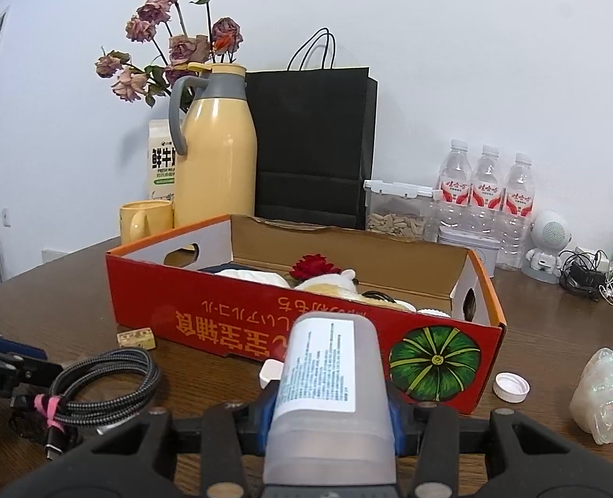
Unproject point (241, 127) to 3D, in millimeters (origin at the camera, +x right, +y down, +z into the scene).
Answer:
(-104, -195, 535)

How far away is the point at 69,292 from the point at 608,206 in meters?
0.94

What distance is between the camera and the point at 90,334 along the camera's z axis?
0.28m

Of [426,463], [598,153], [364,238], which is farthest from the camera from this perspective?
[598,153]

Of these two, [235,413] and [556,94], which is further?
[556,94]

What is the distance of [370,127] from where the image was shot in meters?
0.60

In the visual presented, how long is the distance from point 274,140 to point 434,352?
1.726 ft

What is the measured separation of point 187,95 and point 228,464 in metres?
0.75

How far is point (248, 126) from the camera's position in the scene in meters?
0.55

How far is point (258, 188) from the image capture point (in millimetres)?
662

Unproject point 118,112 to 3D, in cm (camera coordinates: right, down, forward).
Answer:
(-54.1, -41.3, 87.0)

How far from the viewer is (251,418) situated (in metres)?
0.09

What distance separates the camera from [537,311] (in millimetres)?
404

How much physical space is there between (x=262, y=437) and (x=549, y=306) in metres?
0.50

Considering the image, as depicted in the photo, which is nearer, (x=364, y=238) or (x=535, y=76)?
(x=364, y=238)

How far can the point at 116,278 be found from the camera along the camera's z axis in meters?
0.28

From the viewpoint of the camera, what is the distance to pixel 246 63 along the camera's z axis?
2.373 ft

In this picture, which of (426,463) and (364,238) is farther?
(364,238)

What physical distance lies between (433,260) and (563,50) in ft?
1.87

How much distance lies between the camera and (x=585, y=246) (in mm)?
563

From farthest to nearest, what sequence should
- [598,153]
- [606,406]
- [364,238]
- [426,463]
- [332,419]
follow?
[598,153]
[364,238]
[606,406]
[332,419]
[426,463]

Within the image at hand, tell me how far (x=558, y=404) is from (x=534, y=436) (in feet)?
0.71

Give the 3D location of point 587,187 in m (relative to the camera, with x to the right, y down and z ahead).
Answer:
(0.552, -0.150, 0.540)
